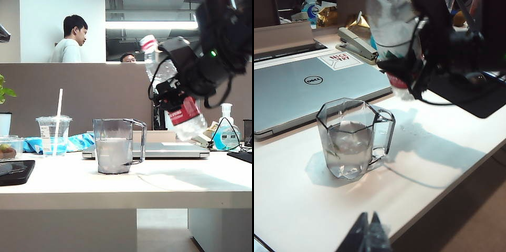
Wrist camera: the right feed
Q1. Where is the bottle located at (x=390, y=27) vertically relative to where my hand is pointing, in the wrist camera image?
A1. Up by 4.1 cm

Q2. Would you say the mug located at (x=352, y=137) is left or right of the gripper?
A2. Left

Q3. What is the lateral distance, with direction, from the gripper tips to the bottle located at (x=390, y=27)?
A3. Right by 0.4 cm

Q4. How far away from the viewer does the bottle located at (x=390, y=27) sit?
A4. ~32.2 cm

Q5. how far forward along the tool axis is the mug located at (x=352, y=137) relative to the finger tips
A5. ~19.1 cm

